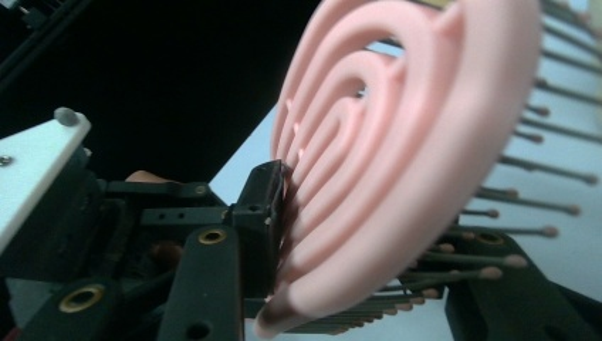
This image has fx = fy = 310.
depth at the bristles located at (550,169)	19.9 centimetres
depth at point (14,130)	85.0 centimetres
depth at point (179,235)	15.7 centimetres
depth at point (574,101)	21.5 centimetres
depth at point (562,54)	24.2 centimetres
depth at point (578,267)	16.2 centimetres
